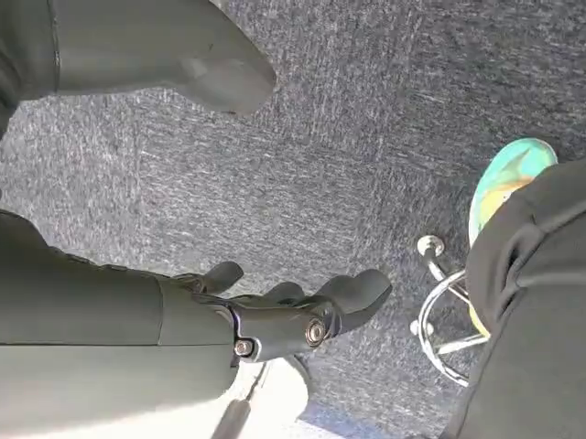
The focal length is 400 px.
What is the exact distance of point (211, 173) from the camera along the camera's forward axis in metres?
0.796

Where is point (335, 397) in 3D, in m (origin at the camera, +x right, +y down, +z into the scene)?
(0.109, 0.462, 1.024)

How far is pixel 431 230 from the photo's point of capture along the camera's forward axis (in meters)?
0.717

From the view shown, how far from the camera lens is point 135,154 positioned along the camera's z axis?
828mm

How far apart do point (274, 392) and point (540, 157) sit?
81.9 centimetres

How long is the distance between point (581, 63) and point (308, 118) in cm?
38.8

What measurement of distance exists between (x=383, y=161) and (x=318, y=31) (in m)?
0.233

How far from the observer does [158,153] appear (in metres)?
0.810

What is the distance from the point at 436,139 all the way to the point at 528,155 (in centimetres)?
13.1

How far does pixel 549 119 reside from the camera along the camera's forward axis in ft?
1.894

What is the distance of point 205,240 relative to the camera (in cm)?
89.1

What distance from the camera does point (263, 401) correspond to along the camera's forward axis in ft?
3.465

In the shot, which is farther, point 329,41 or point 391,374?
point 391,374

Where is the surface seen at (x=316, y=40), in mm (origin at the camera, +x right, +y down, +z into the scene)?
(36, -278, 616)

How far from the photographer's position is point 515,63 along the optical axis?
21.92 inches

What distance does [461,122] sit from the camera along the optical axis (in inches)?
24.15

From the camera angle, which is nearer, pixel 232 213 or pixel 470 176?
pixel 470 176

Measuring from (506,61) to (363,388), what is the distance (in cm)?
77.1

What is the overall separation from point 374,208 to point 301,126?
0.199 metres

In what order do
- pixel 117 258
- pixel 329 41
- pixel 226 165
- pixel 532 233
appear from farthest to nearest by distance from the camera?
pixel 117 258
pixel 226 165
pixel 329 41
pixel 532 233

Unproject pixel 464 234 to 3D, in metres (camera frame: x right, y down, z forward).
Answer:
(0.300, 0.027, 0.702)

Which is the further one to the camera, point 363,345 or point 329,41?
point 363,345

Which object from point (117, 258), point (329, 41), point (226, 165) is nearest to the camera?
point (329, 41)
